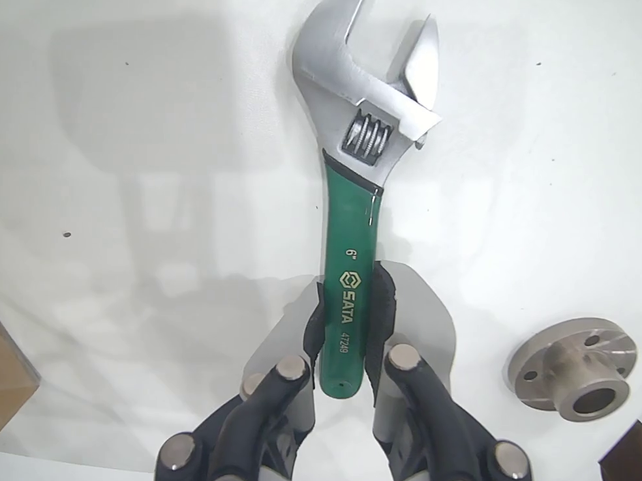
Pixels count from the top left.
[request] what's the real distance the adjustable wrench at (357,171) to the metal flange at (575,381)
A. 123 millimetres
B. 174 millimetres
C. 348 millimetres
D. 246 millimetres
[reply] A.
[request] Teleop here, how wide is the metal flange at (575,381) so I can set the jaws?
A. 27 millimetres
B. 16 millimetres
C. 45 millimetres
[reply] C.
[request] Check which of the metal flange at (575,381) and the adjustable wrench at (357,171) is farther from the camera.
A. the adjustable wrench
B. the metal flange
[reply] B.
